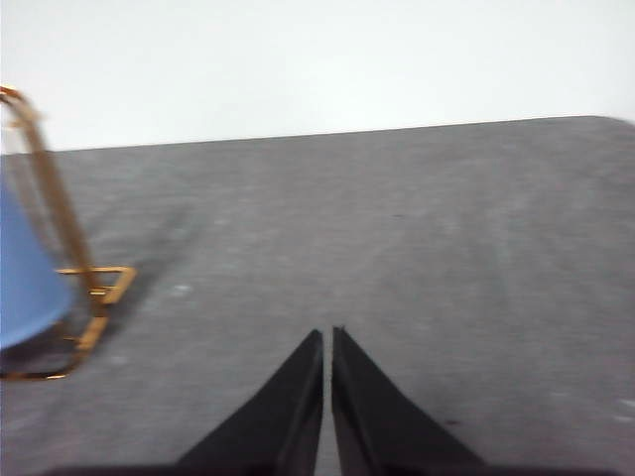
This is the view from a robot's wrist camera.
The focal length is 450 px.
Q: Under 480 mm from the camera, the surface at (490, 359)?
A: Yes
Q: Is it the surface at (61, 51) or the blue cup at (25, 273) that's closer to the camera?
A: blue cup at (25, 273)
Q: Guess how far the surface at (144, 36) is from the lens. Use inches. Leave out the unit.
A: 24.5
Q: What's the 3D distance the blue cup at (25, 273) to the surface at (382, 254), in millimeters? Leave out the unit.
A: 261
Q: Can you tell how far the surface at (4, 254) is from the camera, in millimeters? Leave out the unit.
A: 257
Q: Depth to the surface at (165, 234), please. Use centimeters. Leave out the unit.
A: 45.2
